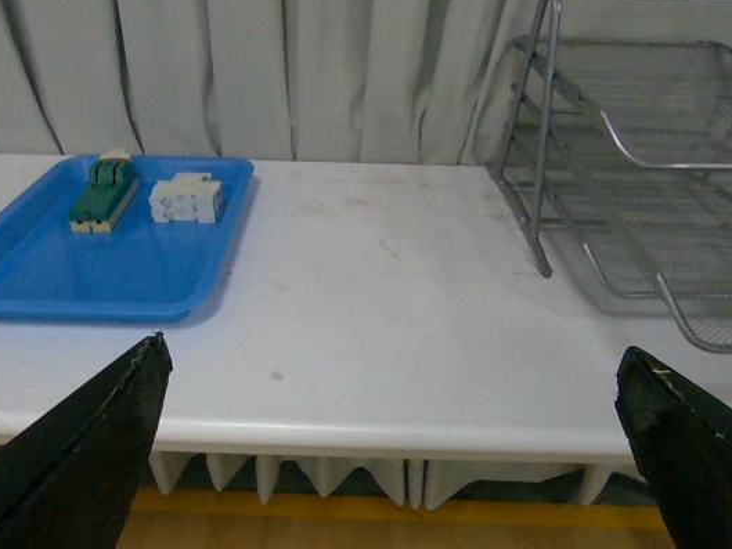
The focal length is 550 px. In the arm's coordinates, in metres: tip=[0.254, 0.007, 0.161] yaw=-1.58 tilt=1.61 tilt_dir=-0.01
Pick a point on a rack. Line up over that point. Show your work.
Rack: at (612, 133)
Going straight down, the gripper lands: below the picture
Gap right in the picture ~ 0.219 m
Gap up in the picture ~ 0.351 m
Picture right, in the arm's axes = (cos(yaw), sin(yaw)) = (cos(-1.58), sin(-1.58)) = (-0.009, -1.000)
Picture up, in the arm's axes = (-sin(yaw), cos(yaw)) = (1.000, -0.009)
Move = gap right * picture right + gap up * picture up = 0.219 * (-0.009, -1.000) + 0.351 * (1.000, -0.009) = (0.349, -0.222) m
New position = tip + move = (0.254, 0.007) + (0.349, -0.222) = (0.603, -0.215) m
Length of the move = sqrt(0.349**2 + (-0.222)**2) = 0.414 m
Lined up before the move (within 0.02 m)? 0.414 >= 0.02, so no
